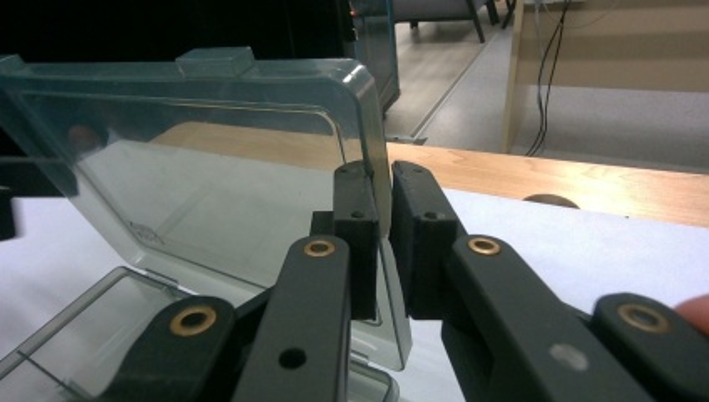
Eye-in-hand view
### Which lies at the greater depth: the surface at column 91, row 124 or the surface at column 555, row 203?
The surface at column 555, row 203

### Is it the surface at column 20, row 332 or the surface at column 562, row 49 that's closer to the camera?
The surface at column 20, row 332

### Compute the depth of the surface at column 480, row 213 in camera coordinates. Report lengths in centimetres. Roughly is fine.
29 cm

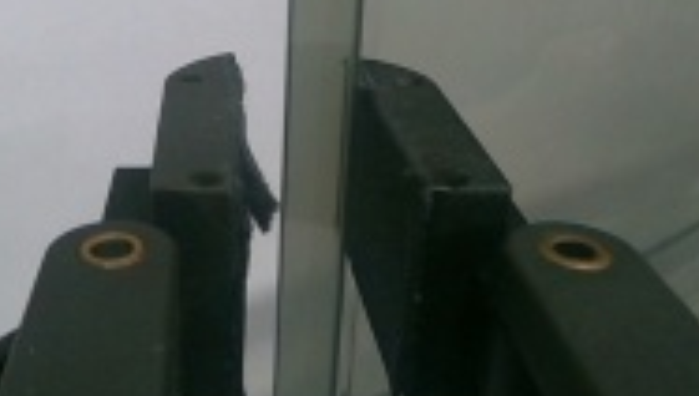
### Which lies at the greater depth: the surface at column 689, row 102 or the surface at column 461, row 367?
The surface at column 689, row 102

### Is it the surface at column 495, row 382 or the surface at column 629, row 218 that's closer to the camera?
The surface at column 495, row 382

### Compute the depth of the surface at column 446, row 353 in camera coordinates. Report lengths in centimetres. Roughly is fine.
8 cm

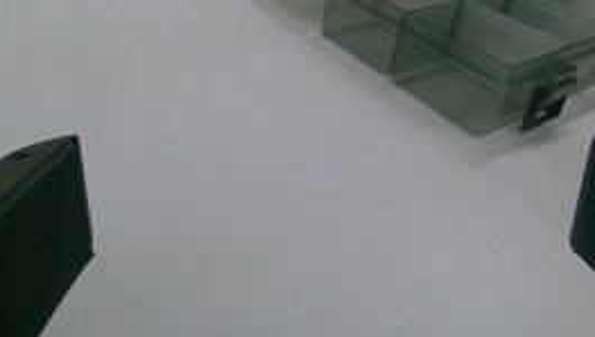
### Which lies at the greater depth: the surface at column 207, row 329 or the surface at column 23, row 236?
The surface at column 207, row 329

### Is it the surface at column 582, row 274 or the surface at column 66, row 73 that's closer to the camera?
The surface at column 582, row 274

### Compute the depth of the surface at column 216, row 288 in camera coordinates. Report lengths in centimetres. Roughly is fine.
16 cm

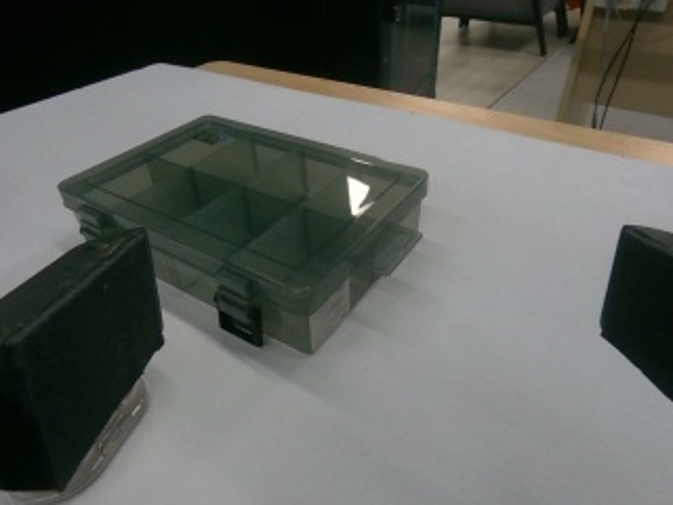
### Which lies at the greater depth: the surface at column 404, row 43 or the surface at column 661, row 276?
The surface at column 404, row 43

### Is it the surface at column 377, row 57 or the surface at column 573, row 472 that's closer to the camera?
The surface at column 573, row 472

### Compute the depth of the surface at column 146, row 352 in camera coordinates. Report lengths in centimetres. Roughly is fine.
9 cm

